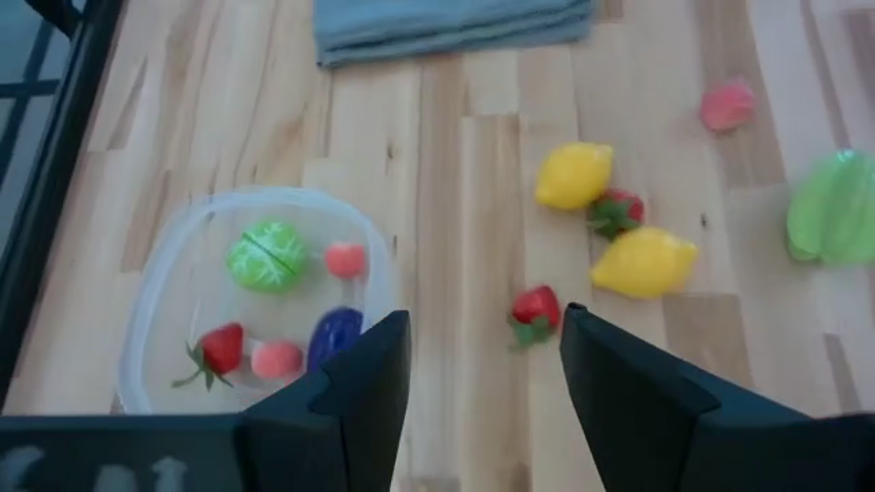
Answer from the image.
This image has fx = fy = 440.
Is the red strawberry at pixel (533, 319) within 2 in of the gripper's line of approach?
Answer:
no
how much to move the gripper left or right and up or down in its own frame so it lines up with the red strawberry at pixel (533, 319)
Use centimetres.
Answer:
In gripper coordinates, pointing the fingers straight at the red strawberry at pixel (533, 319) calls for a shift of 4.5 cm right and 7.6 cm down.
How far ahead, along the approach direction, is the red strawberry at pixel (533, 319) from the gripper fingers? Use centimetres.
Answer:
Projected onto the approach axis, the distance from the fingertips to the red strawberry at pixel (533, 319) comes to 14.3 cm.
